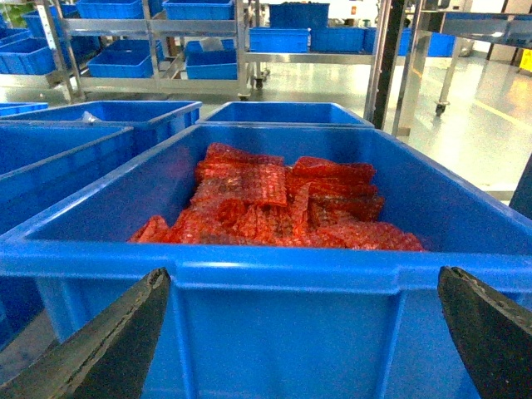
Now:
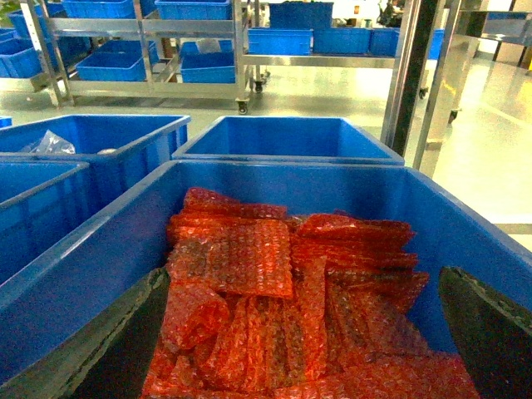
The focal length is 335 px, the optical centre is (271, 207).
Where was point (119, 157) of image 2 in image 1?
[153, 124]
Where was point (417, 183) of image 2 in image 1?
[382, 139]
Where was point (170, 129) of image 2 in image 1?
[187, 110]
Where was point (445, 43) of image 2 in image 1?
[412, 37]
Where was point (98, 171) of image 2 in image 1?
[138, 136]
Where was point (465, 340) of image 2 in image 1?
on the gripper
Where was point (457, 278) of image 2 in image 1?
on the gripper
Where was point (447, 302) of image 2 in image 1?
on the gripper
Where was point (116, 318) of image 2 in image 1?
on the gripper
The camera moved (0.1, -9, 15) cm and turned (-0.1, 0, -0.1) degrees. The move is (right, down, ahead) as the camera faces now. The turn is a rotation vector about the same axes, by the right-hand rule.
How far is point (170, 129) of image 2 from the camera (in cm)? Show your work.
Same point in image 1: (187, 110)
Lens distortion: small
Corrected for the turn = (187, 110) rotated by (0.1, 0, 0.1) degrees = (187, 109)
Parallax in y = 109 − 129 = -20 px
Pixels from centre = 109 − 207 = -98 px
Depth = (focal length × move down − pixels from centre × move ahead) ÷ parallax = (335 × (-9) − (-98) × 15) ÷ (-20) = (-3015 − (-1470)) ÷ (-20) = -1545 ÷ (-20) = 77.2 cm
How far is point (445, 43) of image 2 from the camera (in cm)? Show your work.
Same point in image 1: (412, 37)
Lens distortion: small
Corrected for the turn = (412, 37) rotated by (0.1, 0, 0.1) degrees = (412, 37)
Parallax in x = 412 − 445 = -33 px
Pixels from centre = 412 − 271 = 141 px
Depth = (focal length × move right − pixels from centre × move ahead) ÷ parallax = (335 × 0.1 − 141 × 15) ÷ (-33) = (33.5 − 2115) ÷ (-33) = -2081.5 ÷ (-33) = 63.1 cm
